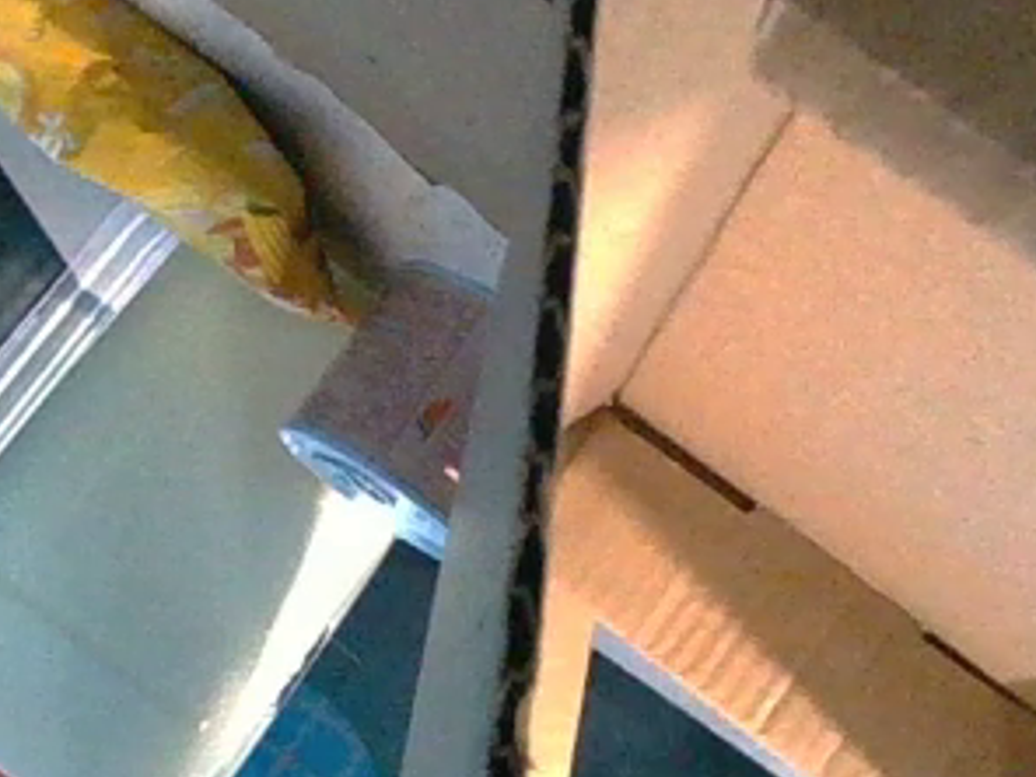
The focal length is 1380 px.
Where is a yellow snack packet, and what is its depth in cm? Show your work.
Pixel: (113, 96)
Edge pixels: (94, 181), (183, 47)
Apparent size = sqrt((183 - 94)^2 + (181 - 47)^2) = 161 px
Real size ≈ 4.3 cm
Distance from the camera = focal length * real size / apparent size = 1380 * 4.3 / 161 = 36.9 cm
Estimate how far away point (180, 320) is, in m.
0.471
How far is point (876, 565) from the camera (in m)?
0.359
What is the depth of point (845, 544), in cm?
36.2
